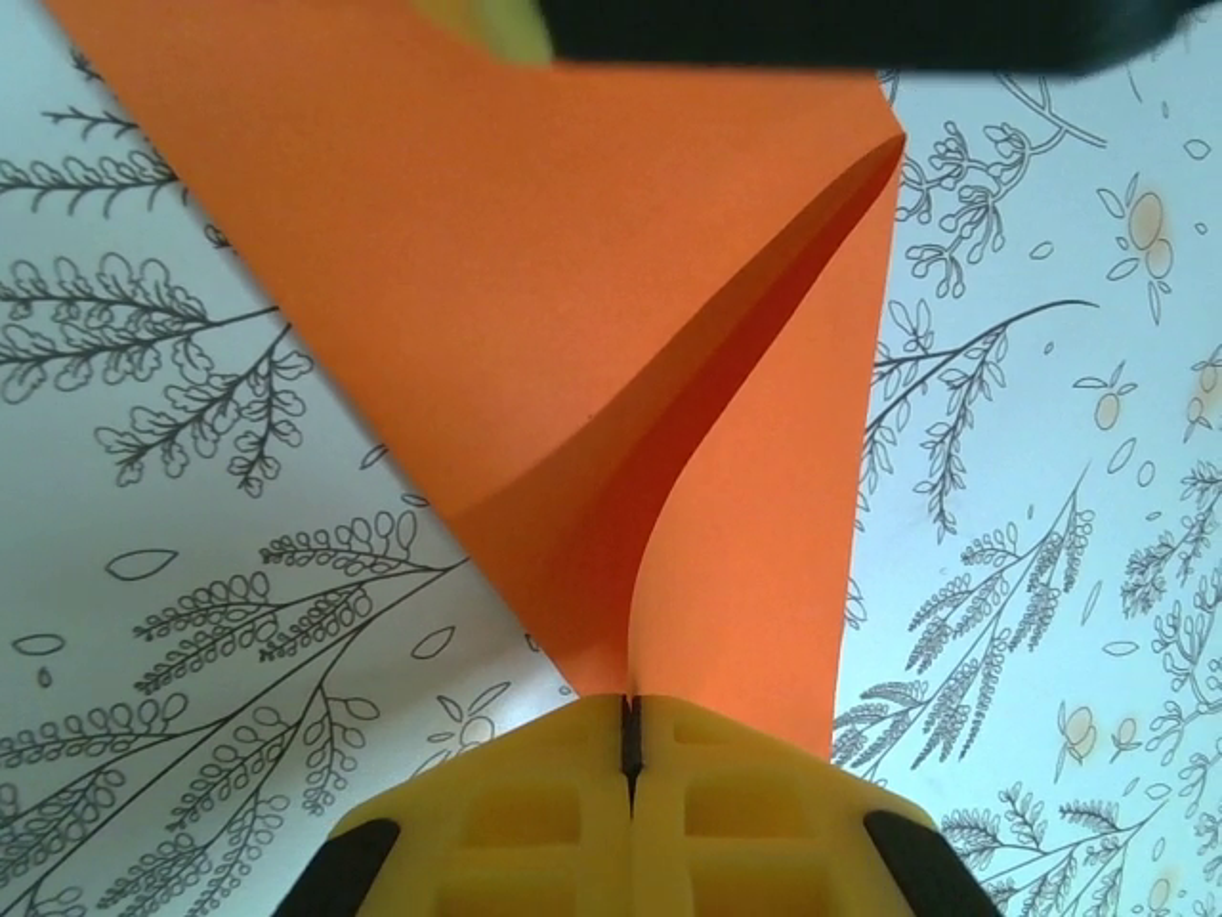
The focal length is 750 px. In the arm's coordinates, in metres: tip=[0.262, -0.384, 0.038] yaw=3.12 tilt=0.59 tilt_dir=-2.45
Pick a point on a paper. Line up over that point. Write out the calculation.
Paper: pixel (575, 287)
Where the gripper would land: (589, 695)
Error right in the image ≈ -0.003 m
Error up in the image ≈ 0.056 m
Image right, in the arm's axes = (cos(yaw), sin(yaw)) = (cos(3.12), sin(3.12)) = (-1.000, 0.022)
Image up, in the arm's axes = (-sin(yaw), cos(yaw)) = (-0.022, -1.000)
Move = error right × image right + error up × image up = -0.003 × (-1.000, 0.022) + 0.056 × (-0.022, -1.000) = (0.002, -0.056) m
Goal = tip + move = (0.262, -0.384) + (0.002, -0.056) = (0.264, -0.440) m
Length of the move = √(0.002² + (-0.056)²) = 0.056 m
Lined up already (within 0.02 m)? 0.056 ≥ 0.02, so no
